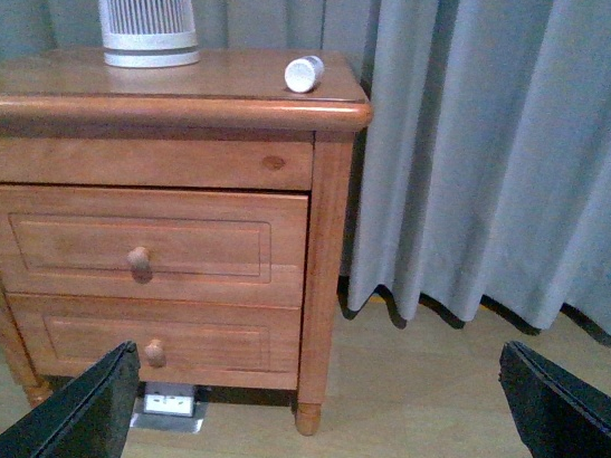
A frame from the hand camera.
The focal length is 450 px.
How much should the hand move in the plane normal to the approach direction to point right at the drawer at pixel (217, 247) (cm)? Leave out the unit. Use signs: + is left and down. (8.2, 17.7)
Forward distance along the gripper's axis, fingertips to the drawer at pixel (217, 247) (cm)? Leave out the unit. 37.5
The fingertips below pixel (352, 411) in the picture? no
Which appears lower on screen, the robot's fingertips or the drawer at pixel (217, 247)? the robot's fingertips
